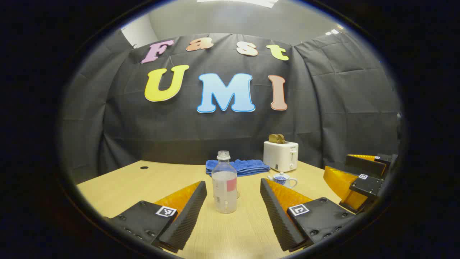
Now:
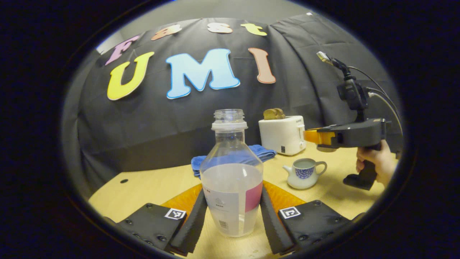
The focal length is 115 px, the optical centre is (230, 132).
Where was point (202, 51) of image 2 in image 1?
[229, 73]
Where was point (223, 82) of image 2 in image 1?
[242, 106]
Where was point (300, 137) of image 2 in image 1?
[292, 160]
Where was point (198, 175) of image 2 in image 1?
[209, 173]
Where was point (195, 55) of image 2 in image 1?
[223, 77]
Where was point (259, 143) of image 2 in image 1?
[261, 158]
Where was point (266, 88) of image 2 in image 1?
[277, 114]
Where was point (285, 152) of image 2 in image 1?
[277, 169]
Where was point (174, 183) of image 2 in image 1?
[189, 175]
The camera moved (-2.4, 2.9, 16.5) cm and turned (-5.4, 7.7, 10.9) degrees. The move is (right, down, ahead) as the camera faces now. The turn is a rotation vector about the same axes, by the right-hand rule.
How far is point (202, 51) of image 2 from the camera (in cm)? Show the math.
Match in image 1: (229, 73)
Lens distortion: too large to triangulate
Depth ≈ 51.0 cm
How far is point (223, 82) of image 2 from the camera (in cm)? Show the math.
Match in image 1: (242, 106)
Lens distortion: too large to triangulate
Depth ≈ 54.8 cm
